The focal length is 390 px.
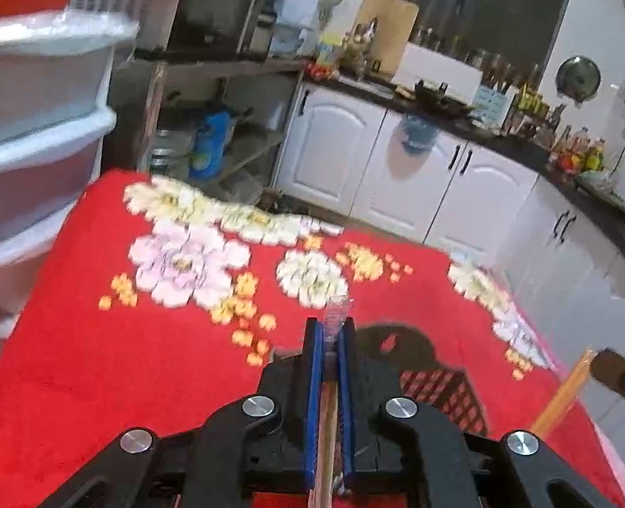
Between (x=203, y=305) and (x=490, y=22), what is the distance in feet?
7.908

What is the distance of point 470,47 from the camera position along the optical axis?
78.81 inches

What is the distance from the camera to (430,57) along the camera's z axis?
6.636 ft

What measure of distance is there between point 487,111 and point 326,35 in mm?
1063

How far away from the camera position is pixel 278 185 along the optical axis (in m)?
1.995

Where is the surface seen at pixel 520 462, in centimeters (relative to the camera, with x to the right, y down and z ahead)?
(3.9, 4.0, 5.9)

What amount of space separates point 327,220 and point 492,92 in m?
1.263

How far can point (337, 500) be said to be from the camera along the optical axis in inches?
11.82

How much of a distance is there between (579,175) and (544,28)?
1059 mm

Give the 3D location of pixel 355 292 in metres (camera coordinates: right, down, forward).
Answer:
(0.063, 0.056, 0.570)

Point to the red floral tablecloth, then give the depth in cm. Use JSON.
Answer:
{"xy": [106, 353], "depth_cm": 35.9}

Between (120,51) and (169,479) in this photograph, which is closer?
(169,479)

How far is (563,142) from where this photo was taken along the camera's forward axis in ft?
6.160

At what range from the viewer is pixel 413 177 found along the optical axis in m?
1.825

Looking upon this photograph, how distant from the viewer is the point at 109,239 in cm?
49.3

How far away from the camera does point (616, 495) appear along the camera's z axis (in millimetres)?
328

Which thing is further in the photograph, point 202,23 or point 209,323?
point 202,23

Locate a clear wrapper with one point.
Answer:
(324, 443)

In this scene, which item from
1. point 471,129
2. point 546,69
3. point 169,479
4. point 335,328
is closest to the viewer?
point 169,479
